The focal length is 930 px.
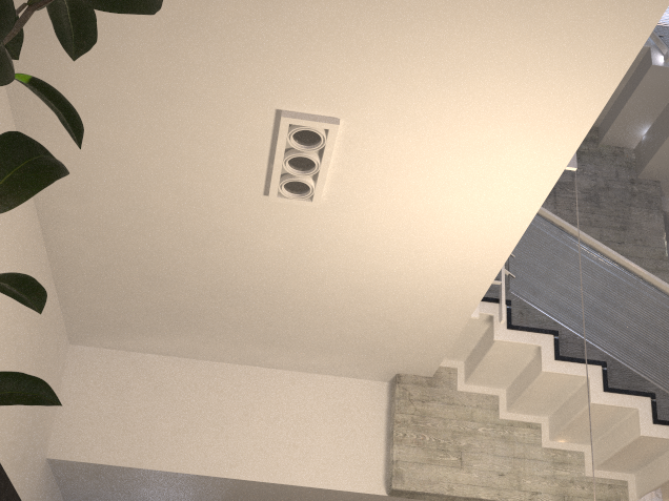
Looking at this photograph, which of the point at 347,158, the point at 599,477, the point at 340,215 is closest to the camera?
the point at 347,158

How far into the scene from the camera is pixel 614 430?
19.5 feet

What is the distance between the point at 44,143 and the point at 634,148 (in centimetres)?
501

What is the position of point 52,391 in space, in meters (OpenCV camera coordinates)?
(-0.51, 0.25, 1.64)

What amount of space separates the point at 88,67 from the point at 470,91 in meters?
1.57

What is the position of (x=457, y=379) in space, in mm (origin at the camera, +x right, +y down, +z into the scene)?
(843, 889, 6379)

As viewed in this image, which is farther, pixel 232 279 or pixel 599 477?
pixel 599 477

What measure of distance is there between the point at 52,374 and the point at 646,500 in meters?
3.88

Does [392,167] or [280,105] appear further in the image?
[392,167]

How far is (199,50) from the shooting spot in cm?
380

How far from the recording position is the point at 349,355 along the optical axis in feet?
20.2

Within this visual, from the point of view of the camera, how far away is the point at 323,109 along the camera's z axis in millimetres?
4061

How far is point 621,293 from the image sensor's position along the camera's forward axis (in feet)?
19.3

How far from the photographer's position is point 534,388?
19.4 feet

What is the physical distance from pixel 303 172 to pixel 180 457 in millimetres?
2497

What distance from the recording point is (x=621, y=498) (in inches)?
241

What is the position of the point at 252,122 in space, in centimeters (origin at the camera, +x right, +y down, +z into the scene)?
(-36, -56, 416)

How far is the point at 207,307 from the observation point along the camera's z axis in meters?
5.69

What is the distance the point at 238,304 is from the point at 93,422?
1358 mm

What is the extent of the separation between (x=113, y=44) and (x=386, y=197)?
1.50 m

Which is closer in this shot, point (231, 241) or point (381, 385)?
point (231, 241)

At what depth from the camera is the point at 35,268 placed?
4.98 metres

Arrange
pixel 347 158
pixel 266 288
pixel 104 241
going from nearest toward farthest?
pixel 347 158 < pixel 104 241 < pixel 266 288
